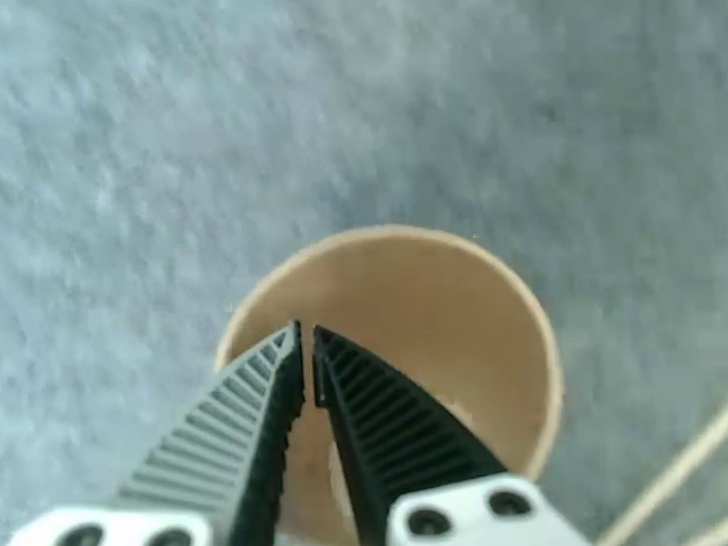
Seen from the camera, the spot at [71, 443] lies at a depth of 19.6 centimeters.
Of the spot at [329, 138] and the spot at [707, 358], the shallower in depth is the spot at [329, 138].
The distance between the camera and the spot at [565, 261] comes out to 17.9 centimeters.
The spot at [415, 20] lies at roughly 15.6 centimeters from the camera.
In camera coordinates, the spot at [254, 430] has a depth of 9.4 centimeters.
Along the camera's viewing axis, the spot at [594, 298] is 18.4 centimeters out.
